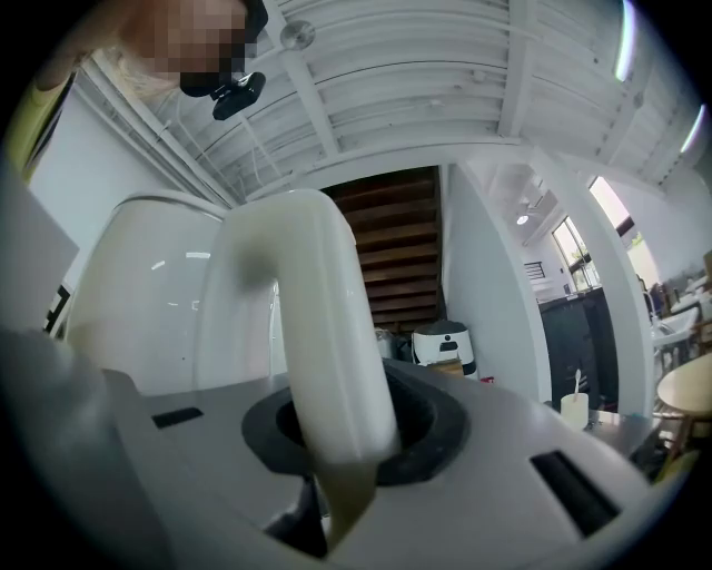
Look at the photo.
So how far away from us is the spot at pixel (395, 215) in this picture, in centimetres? Roughly 182 centimetres.
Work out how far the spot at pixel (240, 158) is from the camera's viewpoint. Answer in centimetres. Maybe 135 centimetres.
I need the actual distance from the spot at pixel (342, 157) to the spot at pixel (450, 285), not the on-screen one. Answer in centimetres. That's roughly 204 centimetres.
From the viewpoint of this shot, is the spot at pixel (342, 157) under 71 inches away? yes
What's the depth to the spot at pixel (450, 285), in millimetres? Around 2182 millimetres.
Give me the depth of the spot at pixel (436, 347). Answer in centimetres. About 140 centimetres.
